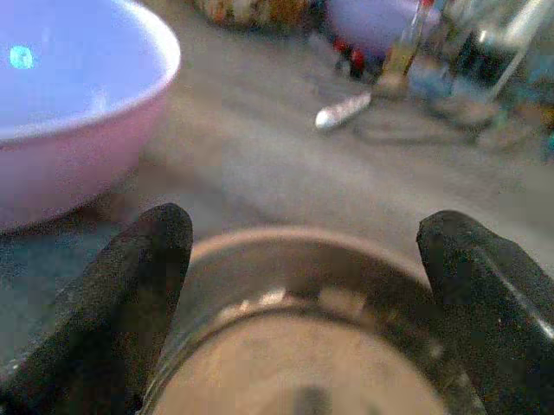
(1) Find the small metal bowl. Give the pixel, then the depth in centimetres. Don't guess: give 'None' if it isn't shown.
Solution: (303,354), 12.4 cm
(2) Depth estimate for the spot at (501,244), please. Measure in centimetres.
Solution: approx. 7.3 cm
